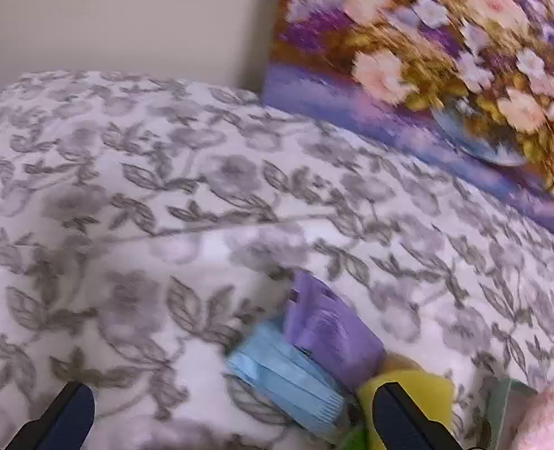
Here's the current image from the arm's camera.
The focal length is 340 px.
- the floral bedspread at [37, 217] further than 200 millimeters from cam
Yes or no?
- Yes.
- the blue face mask at [288, 384] further than 300 millimeters from cam
Yes or no?
- No.
- the purple cloth at [330, 328] further than 100 millimeters from cam
Yes or no?
- Yes.
- the flower painting at [455, 55] further than 200 millimeters from cam
Yes or no?
- Yes.
